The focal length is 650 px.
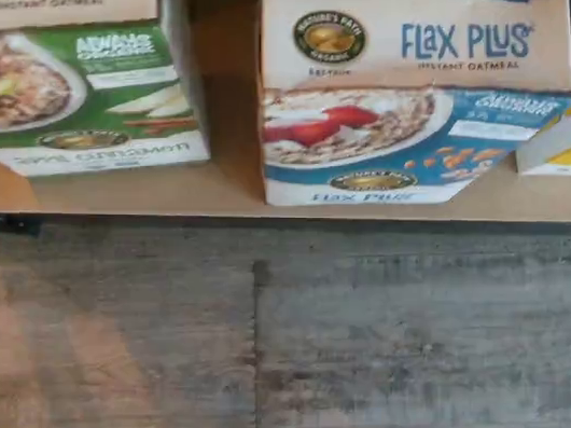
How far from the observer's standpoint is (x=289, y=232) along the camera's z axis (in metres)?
0.523

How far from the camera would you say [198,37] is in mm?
462

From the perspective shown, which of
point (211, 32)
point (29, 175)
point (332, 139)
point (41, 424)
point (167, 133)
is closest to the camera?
point (332, 139)

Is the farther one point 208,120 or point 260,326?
point 260,326

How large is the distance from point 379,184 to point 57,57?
0.187m

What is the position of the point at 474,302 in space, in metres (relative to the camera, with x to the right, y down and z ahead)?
(0.152, 0.071, 0.517)

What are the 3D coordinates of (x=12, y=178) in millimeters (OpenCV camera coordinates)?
(-184, -24, 446)

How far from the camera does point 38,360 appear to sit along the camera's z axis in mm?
510

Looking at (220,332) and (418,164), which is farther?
(220,332)

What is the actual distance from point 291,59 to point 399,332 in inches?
12.38

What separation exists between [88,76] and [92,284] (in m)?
0.270

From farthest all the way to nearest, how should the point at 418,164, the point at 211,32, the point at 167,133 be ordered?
the point at 211,32 > the point at 167,133 > the point at 418,164

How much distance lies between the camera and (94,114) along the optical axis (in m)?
0.327

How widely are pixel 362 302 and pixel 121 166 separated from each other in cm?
21.5

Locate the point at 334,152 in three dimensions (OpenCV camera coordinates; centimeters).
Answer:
(2.4, -3.0, 32.0)

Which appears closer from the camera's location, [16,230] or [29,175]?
[29,175]

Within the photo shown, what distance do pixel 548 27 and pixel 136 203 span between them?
0.287 meters

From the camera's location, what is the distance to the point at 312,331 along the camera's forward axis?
513 mm

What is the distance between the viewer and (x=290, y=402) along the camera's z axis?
19.90 inches

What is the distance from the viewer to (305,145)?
30.8cm

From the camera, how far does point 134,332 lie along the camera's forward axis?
51.3 cm

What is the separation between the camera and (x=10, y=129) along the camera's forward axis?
1.113ft

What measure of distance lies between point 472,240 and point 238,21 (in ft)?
0.820
